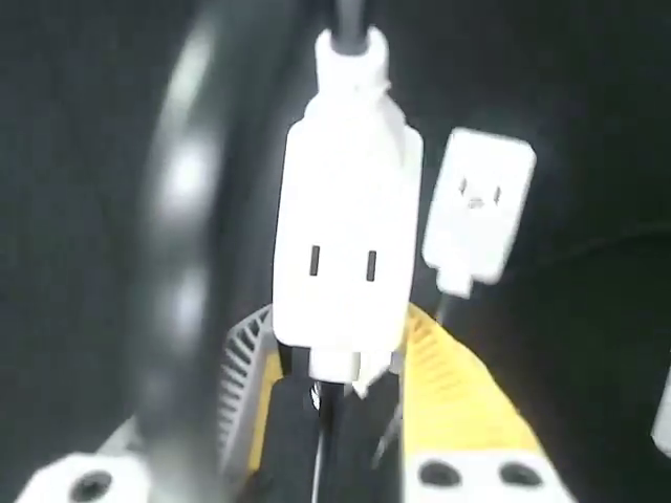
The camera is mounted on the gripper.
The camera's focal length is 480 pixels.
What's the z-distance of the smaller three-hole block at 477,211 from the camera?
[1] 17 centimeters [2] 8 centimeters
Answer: [1]
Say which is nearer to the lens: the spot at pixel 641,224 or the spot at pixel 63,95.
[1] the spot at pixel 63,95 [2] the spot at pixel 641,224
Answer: [2]
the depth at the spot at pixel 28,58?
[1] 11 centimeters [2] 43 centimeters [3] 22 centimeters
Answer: [3]
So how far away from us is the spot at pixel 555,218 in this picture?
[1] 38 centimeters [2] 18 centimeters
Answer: [2]
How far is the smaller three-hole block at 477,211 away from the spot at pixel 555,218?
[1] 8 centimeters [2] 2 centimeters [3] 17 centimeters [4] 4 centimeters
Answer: [4]
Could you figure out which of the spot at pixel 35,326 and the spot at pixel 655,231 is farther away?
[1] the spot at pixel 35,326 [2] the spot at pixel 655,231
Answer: [1]
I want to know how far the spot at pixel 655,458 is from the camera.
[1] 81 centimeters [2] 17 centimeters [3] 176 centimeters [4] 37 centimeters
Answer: [2]
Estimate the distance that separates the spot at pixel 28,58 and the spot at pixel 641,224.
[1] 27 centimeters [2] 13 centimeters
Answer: [1]
